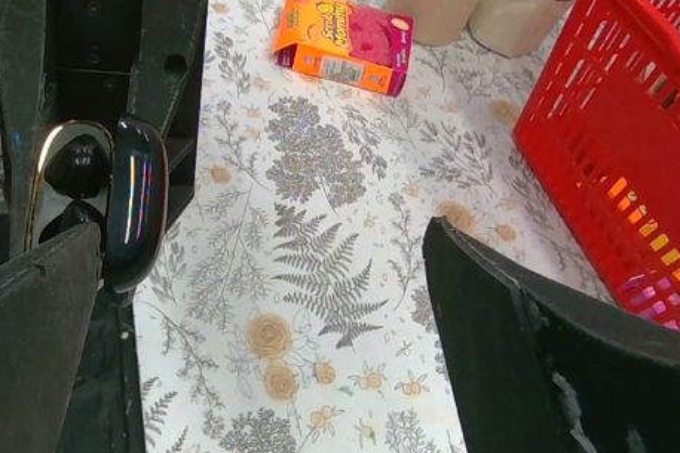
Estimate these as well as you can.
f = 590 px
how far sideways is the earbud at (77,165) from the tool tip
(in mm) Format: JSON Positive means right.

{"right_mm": -54}

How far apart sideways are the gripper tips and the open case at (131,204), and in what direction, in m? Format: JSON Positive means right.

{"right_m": -0.036}

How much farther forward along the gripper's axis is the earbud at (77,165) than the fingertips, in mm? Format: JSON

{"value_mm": 27}

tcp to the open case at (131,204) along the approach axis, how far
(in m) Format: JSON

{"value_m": 0.013}

